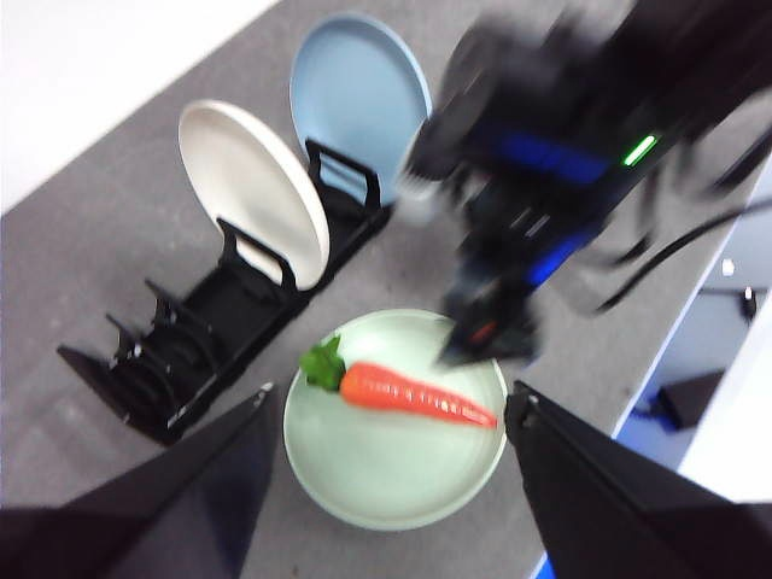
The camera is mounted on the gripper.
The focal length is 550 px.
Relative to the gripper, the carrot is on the right.
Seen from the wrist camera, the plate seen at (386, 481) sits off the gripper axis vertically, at 10 inches down.
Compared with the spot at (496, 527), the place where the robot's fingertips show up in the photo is higher.
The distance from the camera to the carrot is 19 inches.
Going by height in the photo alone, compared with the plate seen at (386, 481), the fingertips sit higher.
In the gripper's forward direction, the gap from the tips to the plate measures 11 inches.
